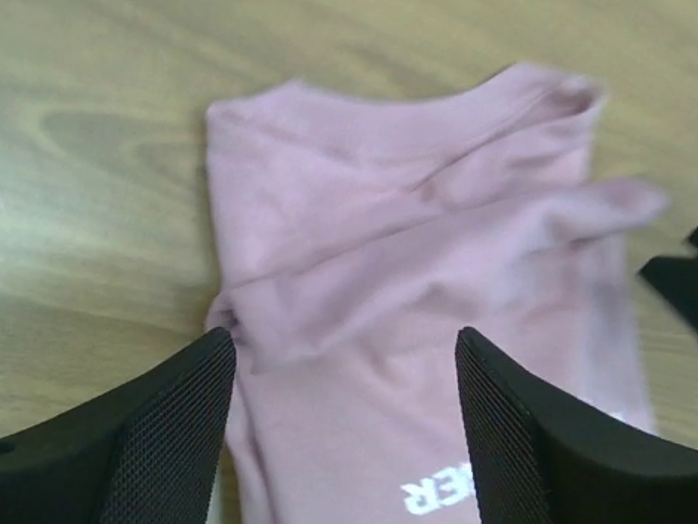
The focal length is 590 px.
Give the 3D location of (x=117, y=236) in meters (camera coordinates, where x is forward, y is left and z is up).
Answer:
(0.224, 0.088, 0.010)

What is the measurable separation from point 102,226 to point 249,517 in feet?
0.41

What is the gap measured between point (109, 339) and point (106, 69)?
10.2 centimetres

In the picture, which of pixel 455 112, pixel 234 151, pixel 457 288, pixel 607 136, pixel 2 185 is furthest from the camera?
pixel 607 136

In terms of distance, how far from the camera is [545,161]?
307 mm

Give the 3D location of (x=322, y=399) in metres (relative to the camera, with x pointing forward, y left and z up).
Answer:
(0.239, 0.011, -0.056)

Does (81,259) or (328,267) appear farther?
(328,267)

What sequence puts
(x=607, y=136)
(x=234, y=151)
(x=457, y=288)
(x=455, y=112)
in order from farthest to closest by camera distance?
1. (x=607, y=136)
2. (x=455, y=112)
3. (x=457, y=288)
4. (x=234, y=151)

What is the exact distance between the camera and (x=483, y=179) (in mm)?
294

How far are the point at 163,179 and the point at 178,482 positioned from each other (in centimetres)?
15.3

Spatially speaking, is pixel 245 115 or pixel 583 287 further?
pixel 583 287

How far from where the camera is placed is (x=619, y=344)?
317 millimetres

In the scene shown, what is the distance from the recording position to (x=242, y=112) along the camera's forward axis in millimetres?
241

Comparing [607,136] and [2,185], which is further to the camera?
[607,136]

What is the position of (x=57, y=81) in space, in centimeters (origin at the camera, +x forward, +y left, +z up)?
(21.7, 10.7, 6.6)

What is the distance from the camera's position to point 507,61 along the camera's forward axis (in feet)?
1.02

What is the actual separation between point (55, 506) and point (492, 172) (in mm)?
264

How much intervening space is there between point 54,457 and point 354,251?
19.6 centimetres

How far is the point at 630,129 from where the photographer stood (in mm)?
352

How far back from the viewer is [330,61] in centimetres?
26.5

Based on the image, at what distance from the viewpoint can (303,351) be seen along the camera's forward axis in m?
0.23

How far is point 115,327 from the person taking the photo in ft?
0.73

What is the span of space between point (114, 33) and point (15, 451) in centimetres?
19.4
